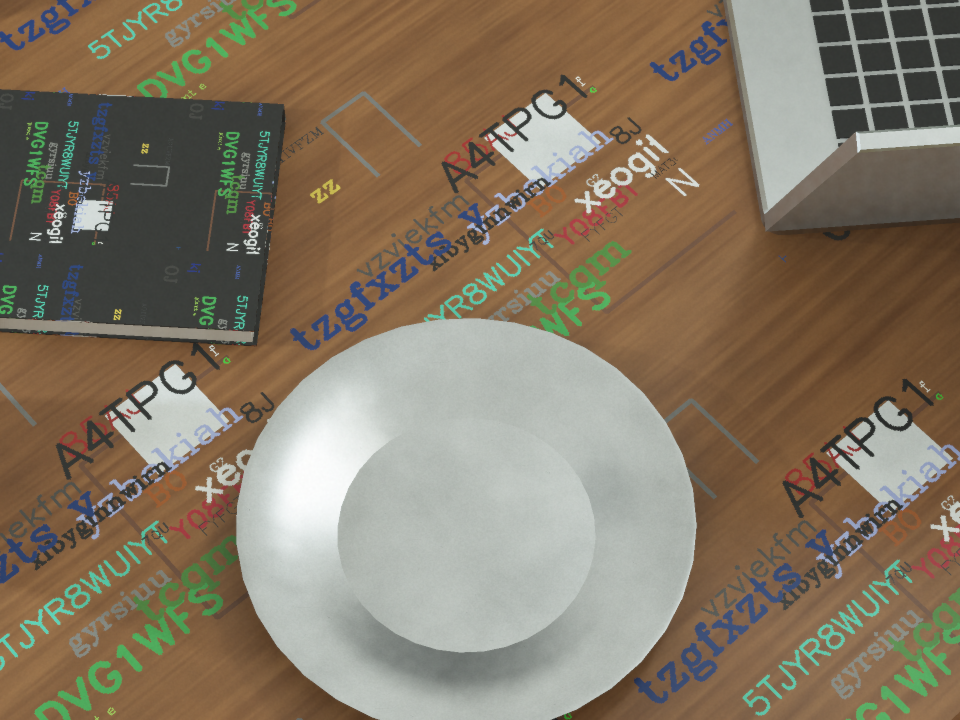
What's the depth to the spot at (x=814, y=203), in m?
0.966 meters
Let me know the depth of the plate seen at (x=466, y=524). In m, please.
0.978 meters
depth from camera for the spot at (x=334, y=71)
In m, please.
1.103 meters
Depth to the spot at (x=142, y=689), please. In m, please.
0.945 meters
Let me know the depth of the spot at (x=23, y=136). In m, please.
1.067 meters
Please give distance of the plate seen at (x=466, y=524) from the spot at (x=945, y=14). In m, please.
0.359 meters
